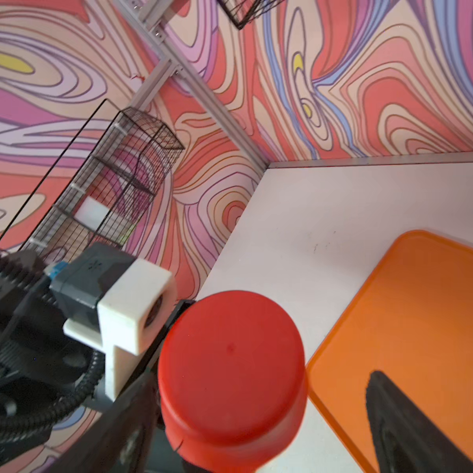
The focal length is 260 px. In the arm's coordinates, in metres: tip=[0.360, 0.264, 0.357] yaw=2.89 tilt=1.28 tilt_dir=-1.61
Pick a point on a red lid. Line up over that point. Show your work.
Red lid: at (233, 362)
Spot straight below the gripper: (280, 393)
Offset right in the picture ≈ -0.015 m
Offset up in the picture ≈ 0.011 m
Picture right, in the arm's axes = (cos(yaw), sin(yaw)) = (cos(2.89), sin(2.89)) = (-0.969, 0.249)
Picture up, in the arm's axes = (-sin(yaw), cos(yaw)) = (-0.249, -0.969)
Move = offset right × picture right + offset up × picture up = -0.015 × (-0.969, 0.249) + 0.011 × (-0.249, -0.969) = (0.012, -0.014) m
Goal = tip + move = (0.360, 0.264) + (0.012, -0.014) = (0.372, 0.250) m
Distance to move = √(0.012² + (-0.014)²) = 0.018 m
Lined up before moving (within 0.02 m)? 0.018 < 0.02, so yes
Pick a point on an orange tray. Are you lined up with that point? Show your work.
Orange tray: at (470, 327)
Spot straight below the gripper: (280, 393)
Offset right in the picture ≈ 0.093 m
Offset up in the picture ≈ 0.128 m
Picture right, in the arm's axes = (cos(yaw), sin(yaw)) = (cos(2.89), sin(2.89)) = (-0.969, 0.249)
Picture up, in the arm's axes = (-sin(yaw), cos(yaw)) = (-0.249, -0.969)
Move = offset right × picture right + offset up × picture up = 0.093 × (-0.969, 0.249) + 0.128 × (-0.249, -0.969) = (-0.122, -0.101) m
Goal = tip + move = (0.360, 0.264) + (-0.122, -0.101) = (0.238, 0.163) m
Distance to move = √((-0.122)² + (-0.101)²) = 0.158 m
Lined up (within 0.02 m)? 0.158 ≥ 0.02, so no
